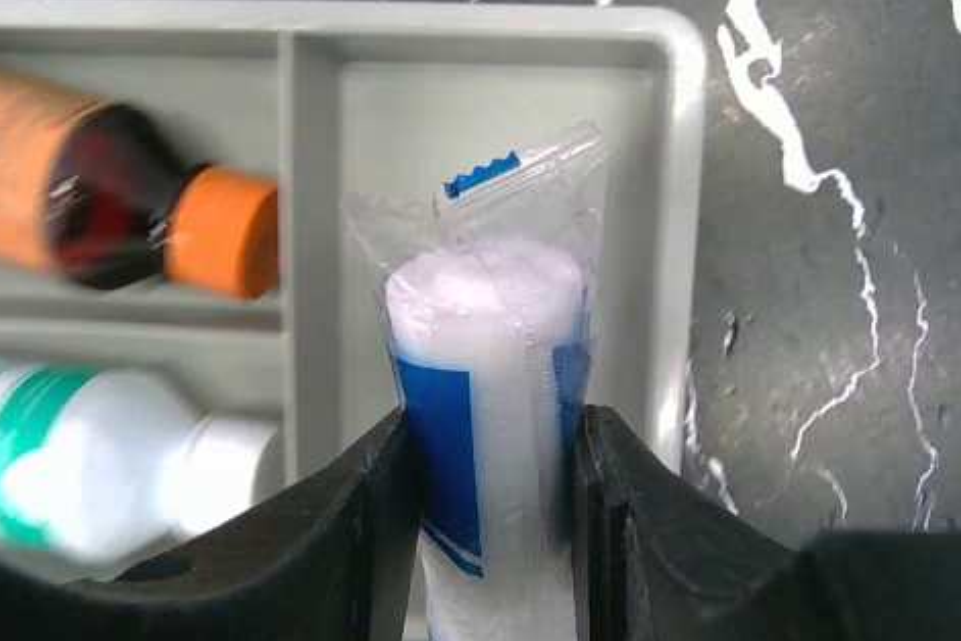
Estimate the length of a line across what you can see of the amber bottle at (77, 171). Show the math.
Real size ≈ 3.9 cm
Edge pixels: (48, 273), (99, 99)
Size in the image = sqrt((99 - 48)^2 + (273 - 99)^2) = 181 px
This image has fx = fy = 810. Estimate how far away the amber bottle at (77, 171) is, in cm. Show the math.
Distance = focal length * real size / size in the image = 810 * 3.9 / 181 = 17.5 cm
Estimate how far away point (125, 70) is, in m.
0.20
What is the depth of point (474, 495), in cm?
12.9
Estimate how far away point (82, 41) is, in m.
0.18
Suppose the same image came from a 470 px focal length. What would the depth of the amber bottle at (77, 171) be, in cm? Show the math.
Distance = focal length * real size / size in the image = 470 * 3.9 / 181 = 10.1 cm
